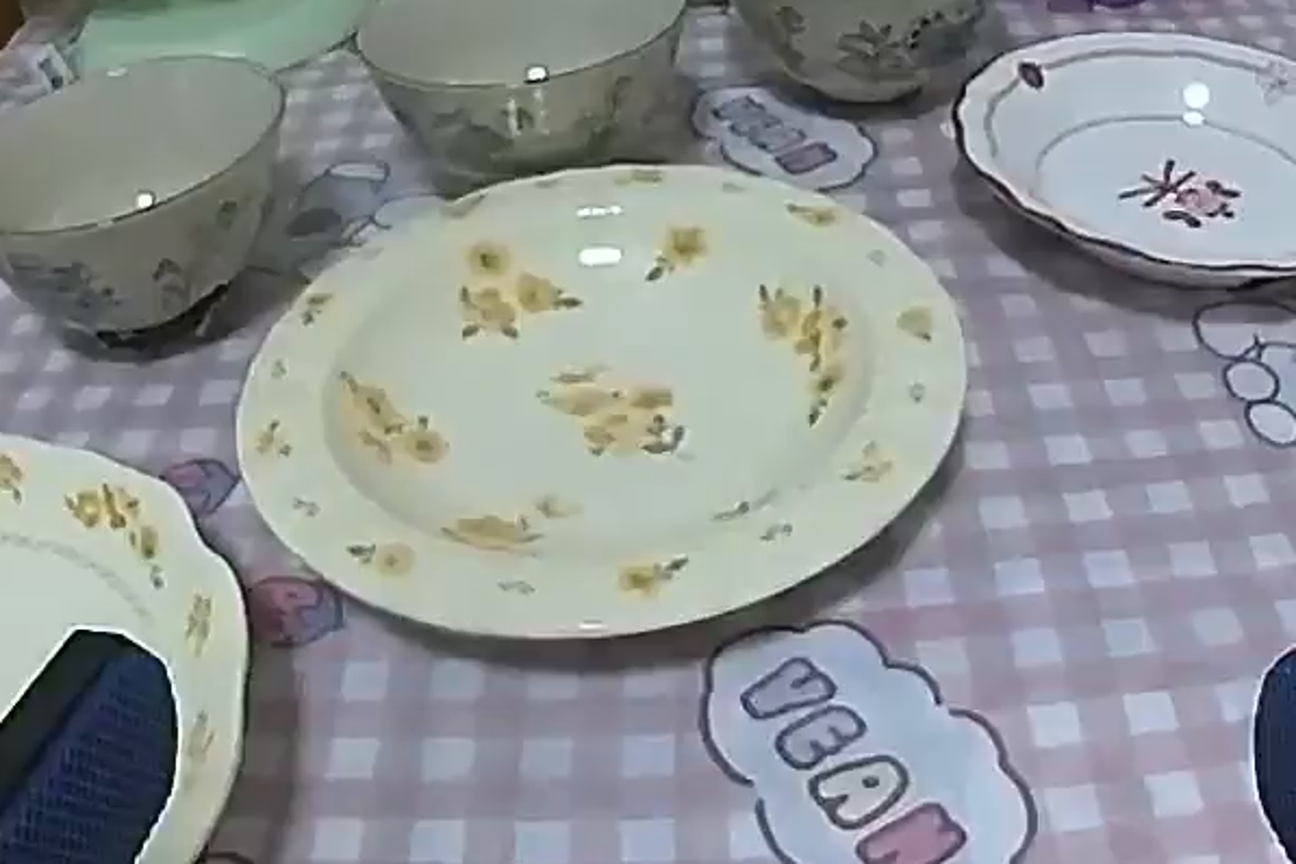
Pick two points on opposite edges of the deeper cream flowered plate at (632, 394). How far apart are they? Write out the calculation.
Real size ≈ 20.1 cm
Opposite edges: (242, 402), (960, 402)
Size in the image = 960 - 242 = 718 px
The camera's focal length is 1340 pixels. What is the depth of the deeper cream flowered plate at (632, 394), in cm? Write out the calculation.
Distance = focal length * real size / size in the image = 1340 * 20.1 / 718 = 37.5 cm
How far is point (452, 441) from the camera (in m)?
0.386
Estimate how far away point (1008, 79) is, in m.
0.507
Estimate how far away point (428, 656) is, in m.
0.328
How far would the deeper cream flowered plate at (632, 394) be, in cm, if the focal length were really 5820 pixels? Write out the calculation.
Distance = focal length * real size / size in the image = 5820 * 20.1 / 718 = 162.9 cm
